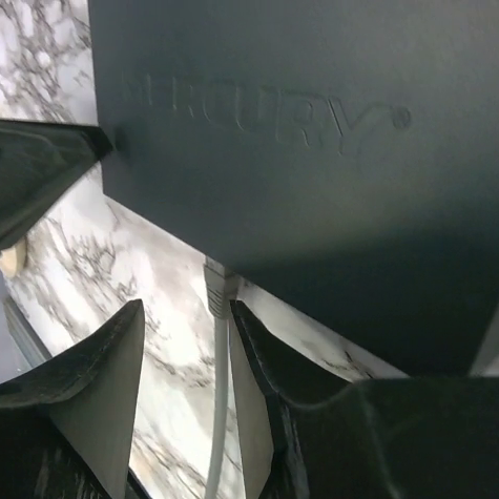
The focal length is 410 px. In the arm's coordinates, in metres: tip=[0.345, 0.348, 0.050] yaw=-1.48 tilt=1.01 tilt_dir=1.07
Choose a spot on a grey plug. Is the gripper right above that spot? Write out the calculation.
Grey plug: pixel (216, 283)
Spot straight below the gripper: (219, 296)
Gap right in the image ≈ -0.001 m
Gap up in the image ≈ 0.005 m
Image right, in the arm's axes = (cos(yaw), sin(yaw)) = (cos(-1.48), sin(-1.48)) = (0.091, -0.996)
Image up, in the arm's axes = (-sin(yaw), cos(yaw)) = (0.996, 0.091)
Move = gap right · image right + gap up · image up = -0.001 · (0.091, -0.996) + 0.005 · (0.996, 0.091) = (0.005, 0.001) m
Target = tip + move = (0.345, 0.348) + (0.005, 0.001) = (0.350, 0.349) m
Distance to move = √(0.005² + 0.001²) = 0.005 m
Lined up (within 0.02 m)? 0.005 < 0.02, so yes
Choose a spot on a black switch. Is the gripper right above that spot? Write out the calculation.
Black switch: pixel (316, 138)
Spot straight below the gripper: (219, 296)
Gap right in the image ≈ 0.048 m
Gap up in the image ≈ 0.063 m
Image right, in the arm's axes = (cos(yaw), sin(yaw)) = (cos(-1.48), sin(-1.48)) = (0.091, -0.996)
Image up, in the arm's axes = (-sin(yaw), cos(yaw)) = (0.996, 0.091)
Move = gap right · image right + gap up · image up = 0.048 · (0.091, -0.996) + 0.063 · (0.996, 0.091) = (0.067, -0.042) m
Target = tip + move = (0.345, 0.348) + (0.067, -0.042) = (0.412, 0.306) m
Distance to move = √(0.067² + (-0.042)²) = 0.079 m
Lined up (within 0.02 m)? 0.079 ≥ 0.02, so no
